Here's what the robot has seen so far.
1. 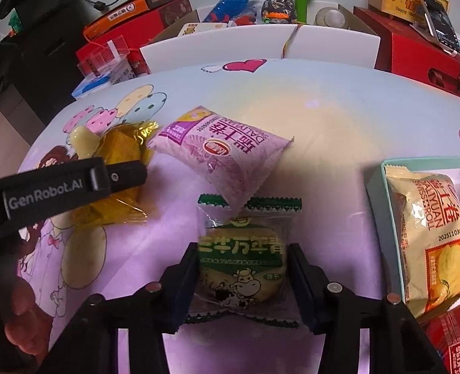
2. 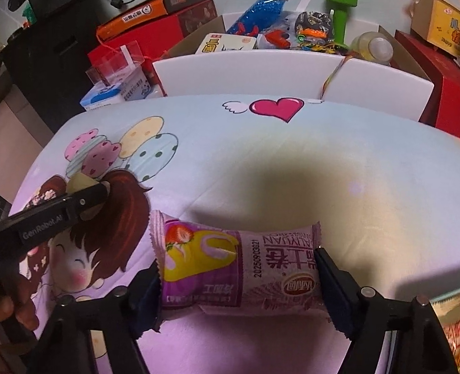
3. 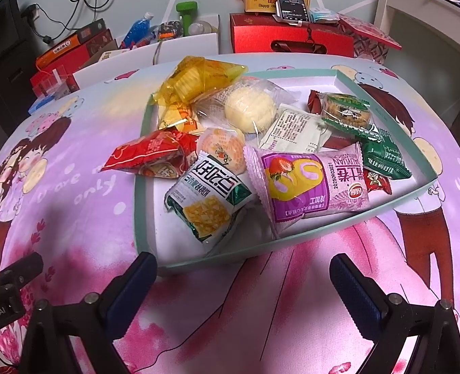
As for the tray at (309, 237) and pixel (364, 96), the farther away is pixel (364, 96).
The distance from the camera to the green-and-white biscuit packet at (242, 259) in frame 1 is 98 mm.
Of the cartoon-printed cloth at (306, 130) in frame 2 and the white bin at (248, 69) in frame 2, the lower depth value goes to the cartoon-printed cloth.
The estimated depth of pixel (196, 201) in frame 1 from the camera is 149 mm.
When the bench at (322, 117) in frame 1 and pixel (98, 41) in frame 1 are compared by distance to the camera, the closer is the bench at (322, 117) in frame 1.
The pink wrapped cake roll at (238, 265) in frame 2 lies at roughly 90 mm from the camera.
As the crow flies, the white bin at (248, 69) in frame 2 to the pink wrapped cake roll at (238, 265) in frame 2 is 240 mm.
